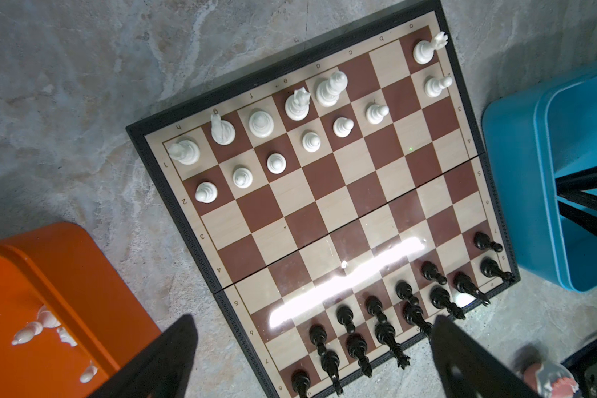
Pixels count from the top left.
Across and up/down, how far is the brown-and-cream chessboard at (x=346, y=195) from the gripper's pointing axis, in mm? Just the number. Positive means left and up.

-33, -21

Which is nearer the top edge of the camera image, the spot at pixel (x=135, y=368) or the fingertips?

the fingertips

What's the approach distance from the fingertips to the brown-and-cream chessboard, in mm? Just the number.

136

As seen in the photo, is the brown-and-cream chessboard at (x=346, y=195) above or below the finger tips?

above

